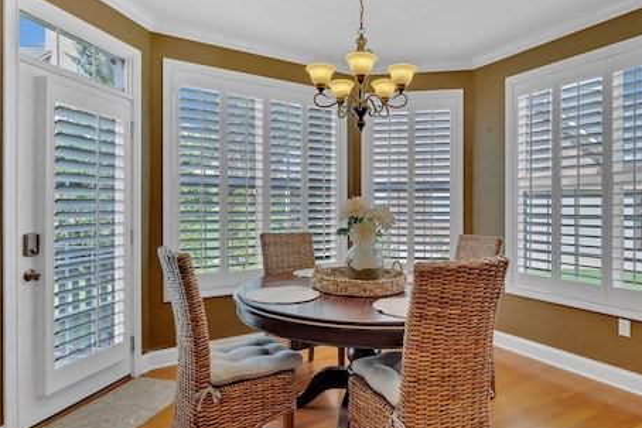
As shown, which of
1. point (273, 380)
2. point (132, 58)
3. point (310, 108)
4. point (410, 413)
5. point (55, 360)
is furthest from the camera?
point (310, 108)

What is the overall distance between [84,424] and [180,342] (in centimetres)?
110

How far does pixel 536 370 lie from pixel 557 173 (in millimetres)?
1553

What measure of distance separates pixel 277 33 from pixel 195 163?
1.26 meters

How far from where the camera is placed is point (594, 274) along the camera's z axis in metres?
3.07

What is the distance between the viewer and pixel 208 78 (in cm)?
372

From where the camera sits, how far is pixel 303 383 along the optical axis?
3.14m

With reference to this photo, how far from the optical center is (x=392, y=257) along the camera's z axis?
438 cm

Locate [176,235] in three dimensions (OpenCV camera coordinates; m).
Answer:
(-1.13, 0.17, 3.60)

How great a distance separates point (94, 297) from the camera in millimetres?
2976

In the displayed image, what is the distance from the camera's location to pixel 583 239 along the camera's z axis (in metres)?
3.15

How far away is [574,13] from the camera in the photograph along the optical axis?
3.08m

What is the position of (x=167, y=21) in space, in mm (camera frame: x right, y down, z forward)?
(-1169, -1486, 3511)

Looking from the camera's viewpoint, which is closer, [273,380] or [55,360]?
[273,380]

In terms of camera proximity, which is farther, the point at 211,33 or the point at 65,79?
the point at 211,33

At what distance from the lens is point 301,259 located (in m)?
3.47

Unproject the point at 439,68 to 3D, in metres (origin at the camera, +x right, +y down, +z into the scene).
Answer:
(1.17, -1.43, 4.24)

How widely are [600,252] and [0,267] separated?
3.70 meters

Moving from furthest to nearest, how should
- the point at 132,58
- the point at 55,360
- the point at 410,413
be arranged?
the point at 132,58 → the point at 55,360 → the point at 410,413

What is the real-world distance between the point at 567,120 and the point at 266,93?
99.0 inches

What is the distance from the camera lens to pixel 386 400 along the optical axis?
176cm

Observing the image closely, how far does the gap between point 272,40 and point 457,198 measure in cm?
222

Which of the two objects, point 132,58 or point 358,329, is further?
point 132,58
